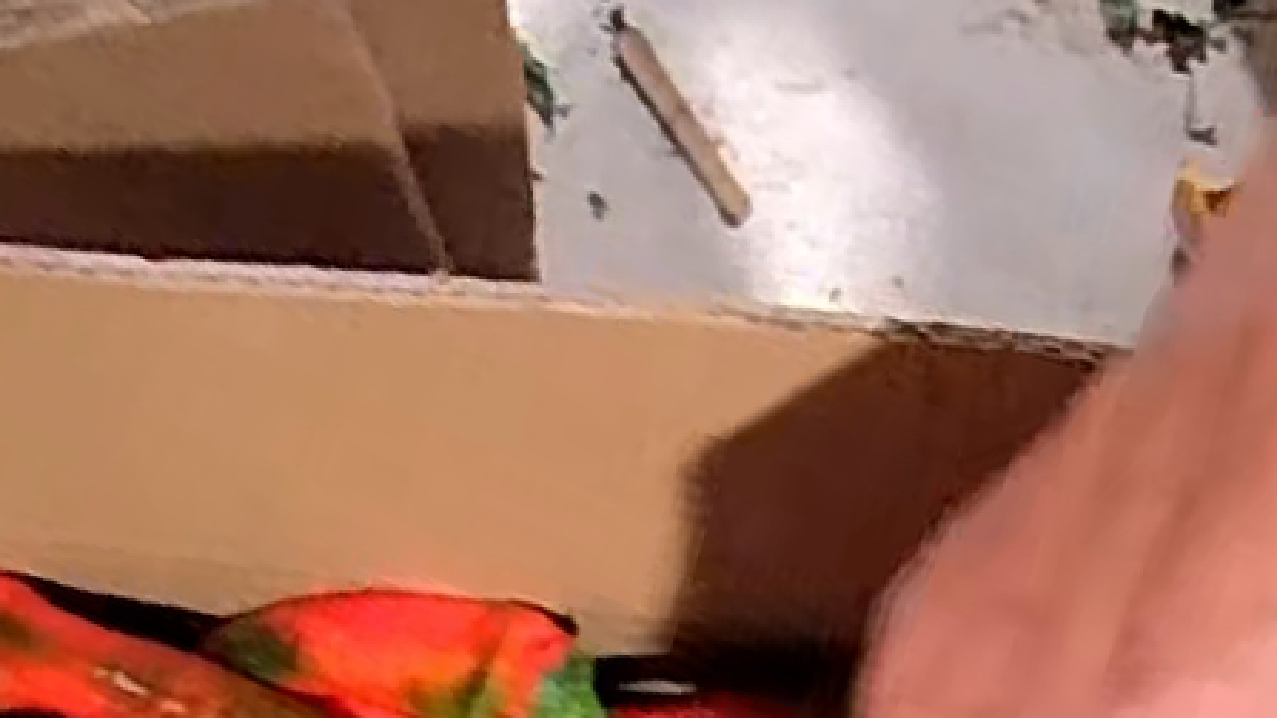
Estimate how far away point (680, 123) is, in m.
0.701
